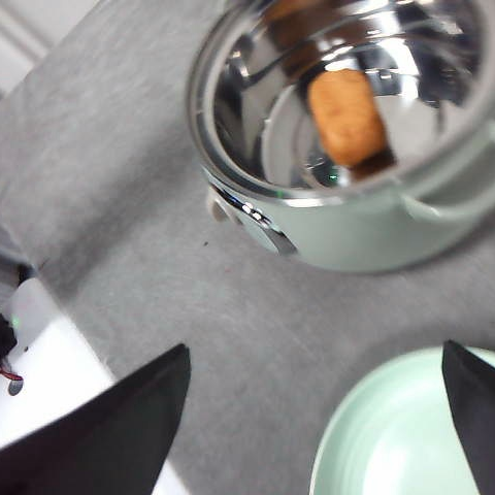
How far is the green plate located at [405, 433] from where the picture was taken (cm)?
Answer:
32.9 centimetres
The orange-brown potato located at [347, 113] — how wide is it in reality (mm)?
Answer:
47 millimetres
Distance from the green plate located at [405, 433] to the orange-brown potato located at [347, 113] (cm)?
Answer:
23.3 centimetres
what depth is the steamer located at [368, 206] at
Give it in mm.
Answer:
276 millimetres
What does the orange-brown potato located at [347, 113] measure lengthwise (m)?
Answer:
0.079 metres
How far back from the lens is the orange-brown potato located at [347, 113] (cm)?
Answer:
34.5 centimetres
